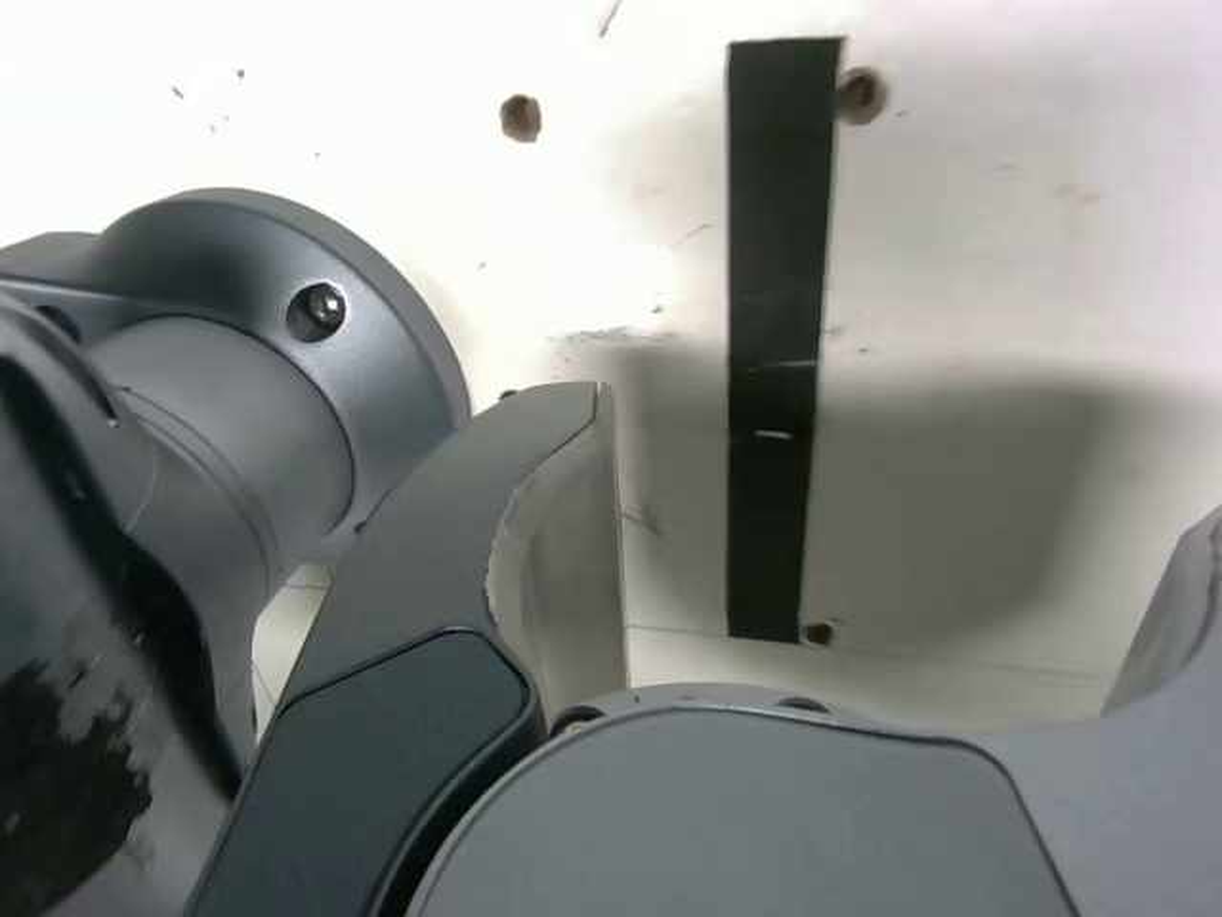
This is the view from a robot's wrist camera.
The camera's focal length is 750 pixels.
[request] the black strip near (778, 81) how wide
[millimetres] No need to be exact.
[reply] 19 mm
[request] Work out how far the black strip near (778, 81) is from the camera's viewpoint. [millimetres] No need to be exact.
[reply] 134 mm
